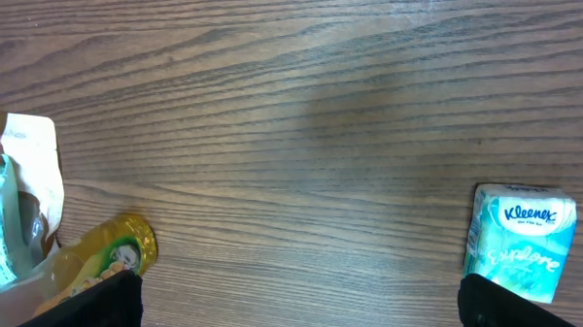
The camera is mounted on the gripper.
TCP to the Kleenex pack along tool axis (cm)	8.7
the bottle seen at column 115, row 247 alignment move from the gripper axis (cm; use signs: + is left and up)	15.6, -8.8
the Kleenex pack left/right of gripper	right
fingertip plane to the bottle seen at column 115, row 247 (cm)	13.1
